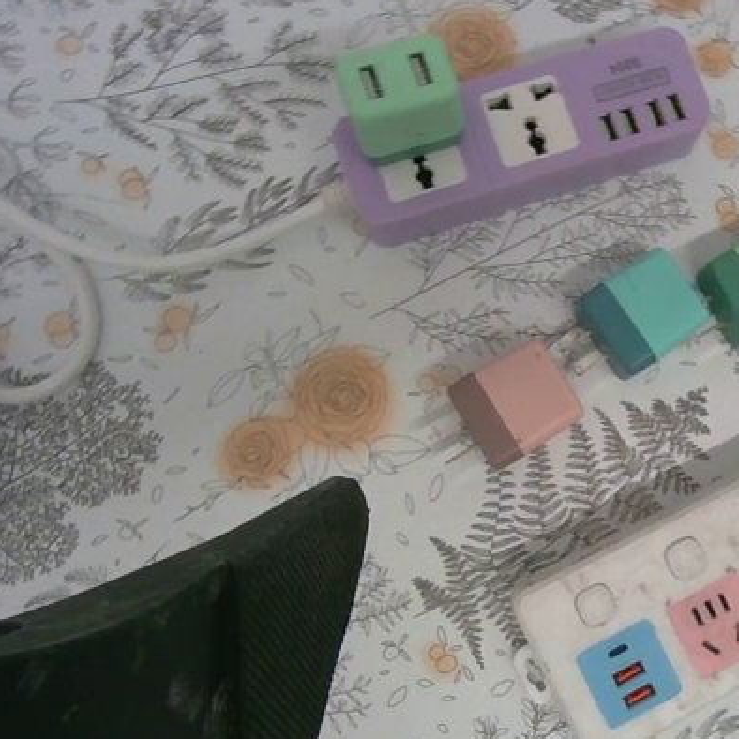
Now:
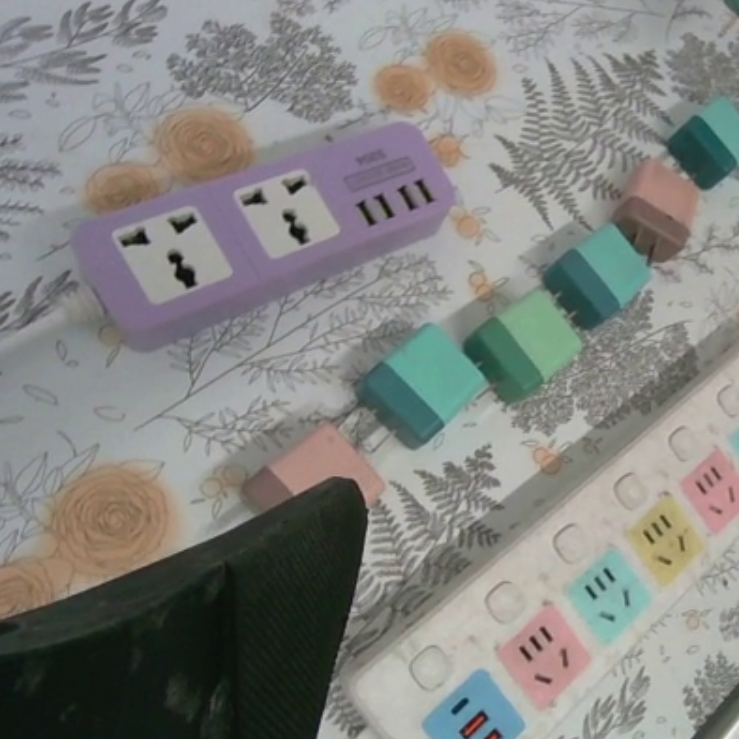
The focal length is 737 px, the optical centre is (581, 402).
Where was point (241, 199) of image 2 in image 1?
[487, 104]
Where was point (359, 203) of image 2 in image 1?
[603, 115]
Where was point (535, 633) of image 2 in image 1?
[712, 598]
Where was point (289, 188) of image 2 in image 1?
[536, 94]
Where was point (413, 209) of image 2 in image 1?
[661, 125]
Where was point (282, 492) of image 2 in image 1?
[484, 403]
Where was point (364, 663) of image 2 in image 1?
[534, 583]
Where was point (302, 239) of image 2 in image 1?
[540, 149]
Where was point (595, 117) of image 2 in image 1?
out of view
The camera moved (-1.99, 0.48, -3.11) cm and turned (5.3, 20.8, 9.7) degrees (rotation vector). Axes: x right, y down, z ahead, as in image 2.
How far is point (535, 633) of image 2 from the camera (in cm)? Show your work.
Same point in image 1: (712, 598)
Lens distortion: small
Without the rotation = (712, 598) rotated by (-5.3, -20.8, -9.7) degrees = (481, 669)
Parallax in x = 481 - 535 = -54 px
Pixels from centre = 481 - 581 = -100 px
Depth = (focal length * move right - pixels from centre * move ahead) / parallax = (737 * (-1.99) - (-100) * (-3.11)) / (-54) = (-1466.63 - 311) / (-54) = -1777.63 / (-54) = 32.9 cm
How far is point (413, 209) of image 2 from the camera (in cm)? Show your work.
Same point in image 1: (661, 125)
Lens distortion: small
Without the rotation = (661, 125) rotated by (-5.3, -20.8, -9.7) degrees = (348, 205)
Parallax in x = 348 - 413 = -65 px
Pixels from centre = 348 - 581 = -233 px
Depth = (focal length * move right - pixels from centre * move ahead) / parallax = (737 * (-1.99) - (-233) * (-3.11)) / (-65) = (-1466.63 - 724.63) / (-65) = -2191.26 / (-65) = 33.7 cm
